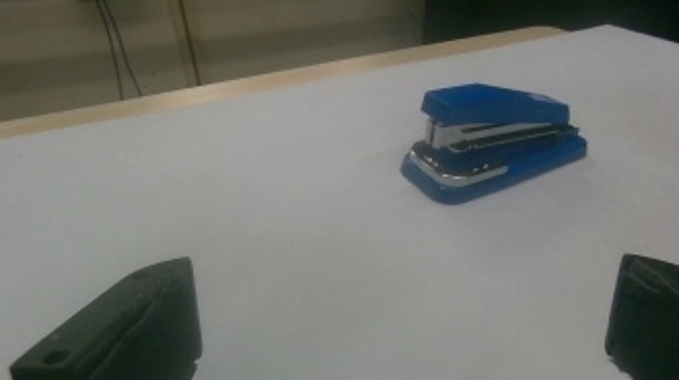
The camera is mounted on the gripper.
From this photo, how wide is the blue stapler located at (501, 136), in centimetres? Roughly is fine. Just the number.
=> 7
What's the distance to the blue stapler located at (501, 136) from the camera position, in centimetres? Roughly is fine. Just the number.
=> 29
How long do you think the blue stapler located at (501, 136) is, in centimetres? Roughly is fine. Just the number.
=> 12
